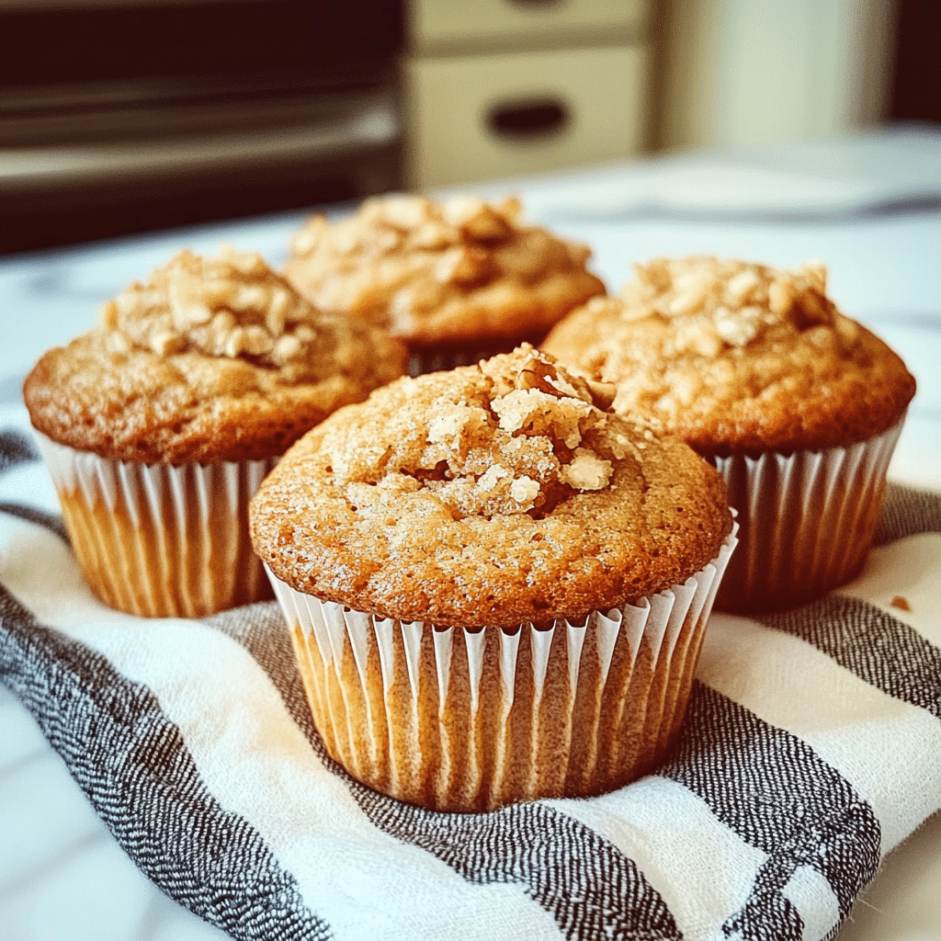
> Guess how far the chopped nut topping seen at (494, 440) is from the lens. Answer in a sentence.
Relative to the camera, the chopped nut topping seen at (494, 440) sits at a depth of 27 cm.
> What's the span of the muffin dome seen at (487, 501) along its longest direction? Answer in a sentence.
Along its longest axis, the muffin dome seen at (487, 501) measures 7 cm.
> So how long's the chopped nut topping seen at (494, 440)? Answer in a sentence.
At its longest, the chopped nut topping seen at (494, 440) measures roughly 5 cm.
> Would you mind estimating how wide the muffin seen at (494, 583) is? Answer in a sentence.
The estimated width of the muffin seen at (494, 583) is 7 cm.
